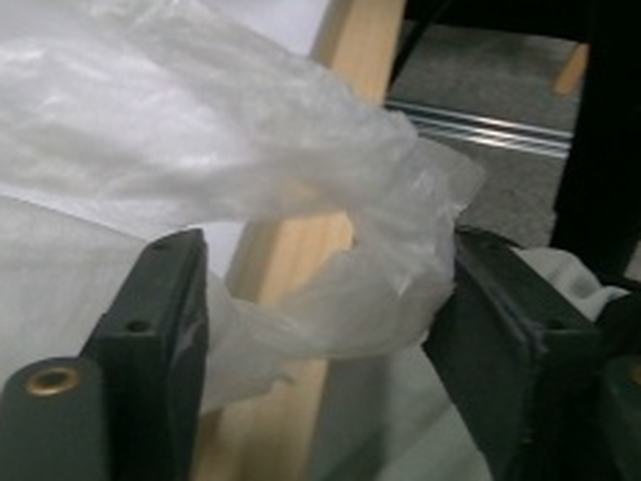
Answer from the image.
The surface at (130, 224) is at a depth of 0.161 meters.
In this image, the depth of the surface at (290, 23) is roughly 0.224 meters.
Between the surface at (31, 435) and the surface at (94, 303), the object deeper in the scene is the surface at (94, 303).
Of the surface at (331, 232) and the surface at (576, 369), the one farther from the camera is the surface at (331, 232).
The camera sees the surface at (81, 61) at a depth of 0.176 meters.
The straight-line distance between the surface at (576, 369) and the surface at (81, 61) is 0.162 meters.
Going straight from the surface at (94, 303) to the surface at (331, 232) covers 0.068 meters.
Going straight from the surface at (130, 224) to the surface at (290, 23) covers 0.108 meters.
